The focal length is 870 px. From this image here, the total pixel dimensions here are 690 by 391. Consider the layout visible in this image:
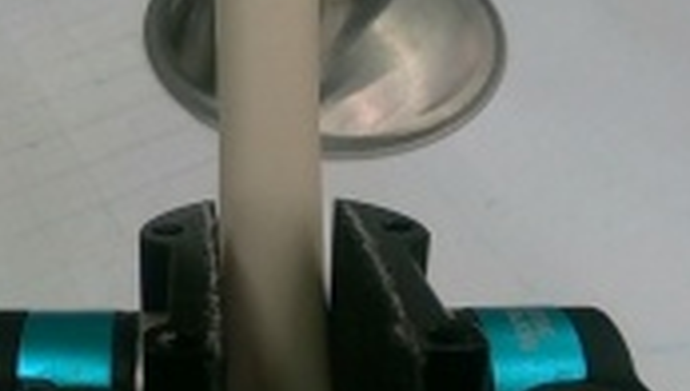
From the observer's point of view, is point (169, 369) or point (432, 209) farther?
point (432, 209)

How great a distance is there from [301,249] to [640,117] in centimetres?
27.8

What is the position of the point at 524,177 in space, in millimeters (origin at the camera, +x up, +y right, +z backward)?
(6, 61, -323)

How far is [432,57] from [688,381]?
14.9 cm

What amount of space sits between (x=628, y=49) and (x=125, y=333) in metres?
0.331

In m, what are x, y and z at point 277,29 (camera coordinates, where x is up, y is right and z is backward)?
(0.019, -0.008, -0.101)

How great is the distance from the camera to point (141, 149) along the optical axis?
1.018 feet

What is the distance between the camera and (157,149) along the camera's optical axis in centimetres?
31.1

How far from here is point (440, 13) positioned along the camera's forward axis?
1.202 ft

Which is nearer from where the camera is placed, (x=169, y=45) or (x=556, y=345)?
(x=556, y=345)

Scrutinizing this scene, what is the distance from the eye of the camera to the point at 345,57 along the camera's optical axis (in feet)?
1.111

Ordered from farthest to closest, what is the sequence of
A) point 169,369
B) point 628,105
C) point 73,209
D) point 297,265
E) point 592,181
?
point 628,105, point 592,181, point 73,209, point 297,265, point 169,369

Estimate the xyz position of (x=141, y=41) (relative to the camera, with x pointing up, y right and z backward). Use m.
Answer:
(0.063, -0.083, -0.350)

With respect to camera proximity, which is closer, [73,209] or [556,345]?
[556,345]

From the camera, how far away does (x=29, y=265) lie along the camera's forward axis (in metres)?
0.271

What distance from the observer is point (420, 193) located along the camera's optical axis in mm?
313

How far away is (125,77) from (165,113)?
26 millimetres

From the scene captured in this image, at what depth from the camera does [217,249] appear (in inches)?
3.79

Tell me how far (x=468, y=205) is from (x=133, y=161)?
11.8 centimetres

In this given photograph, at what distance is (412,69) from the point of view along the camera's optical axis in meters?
0.345

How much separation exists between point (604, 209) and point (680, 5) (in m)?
0.128

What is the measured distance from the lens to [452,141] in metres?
0.332

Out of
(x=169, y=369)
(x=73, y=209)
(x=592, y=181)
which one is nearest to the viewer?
(x=169, y=369)
